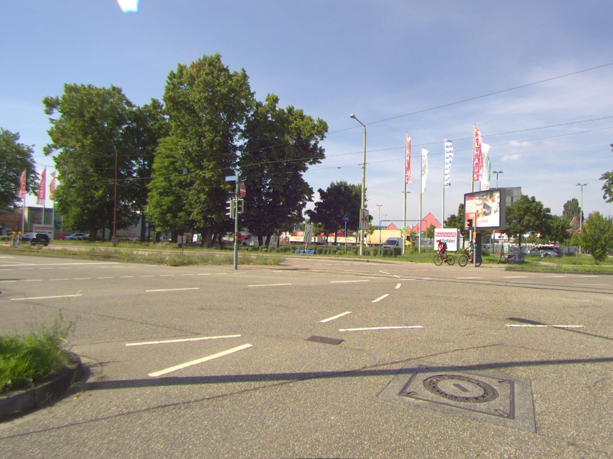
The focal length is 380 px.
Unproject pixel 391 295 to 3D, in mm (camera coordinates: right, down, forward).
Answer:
(2189, 1616, 9572)

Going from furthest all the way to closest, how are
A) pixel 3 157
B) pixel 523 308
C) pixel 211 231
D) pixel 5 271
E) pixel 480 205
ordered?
pixel 3 157, pixel 211 231, pixel 480 205, pixel 5 271, pixel 523 308

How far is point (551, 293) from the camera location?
1029cm

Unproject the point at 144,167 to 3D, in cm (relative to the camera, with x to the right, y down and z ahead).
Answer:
(-2418, -895, 5767)

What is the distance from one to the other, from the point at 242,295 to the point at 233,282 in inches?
104

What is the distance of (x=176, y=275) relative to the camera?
13.7 m

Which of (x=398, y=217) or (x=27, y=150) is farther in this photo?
(x=27, y=150)

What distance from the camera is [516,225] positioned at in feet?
138

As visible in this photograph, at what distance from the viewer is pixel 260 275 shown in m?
13.8

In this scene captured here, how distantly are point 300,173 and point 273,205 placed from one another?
533 centimetres

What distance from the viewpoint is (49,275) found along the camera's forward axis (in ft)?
45.2

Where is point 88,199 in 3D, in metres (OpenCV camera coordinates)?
(-32.30, -4.22, 57.66)

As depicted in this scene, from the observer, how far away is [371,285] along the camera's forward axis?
11425mm

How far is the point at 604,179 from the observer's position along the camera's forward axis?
31555mm

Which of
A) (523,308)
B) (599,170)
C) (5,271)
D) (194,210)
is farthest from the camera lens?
(194,210)

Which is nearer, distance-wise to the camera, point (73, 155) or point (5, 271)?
point (5, 271)

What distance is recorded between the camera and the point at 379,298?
9.01 meters

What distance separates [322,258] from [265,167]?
2075 cm

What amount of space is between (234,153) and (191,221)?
9.45 m

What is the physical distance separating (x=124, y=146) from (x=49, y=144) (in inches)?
477

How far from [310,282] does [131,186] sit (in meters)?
52.7

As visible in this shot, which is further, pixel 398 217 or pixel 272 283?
pixel 398 217

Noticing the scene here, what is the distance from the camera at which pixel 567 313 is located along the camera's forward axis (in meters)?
7.49
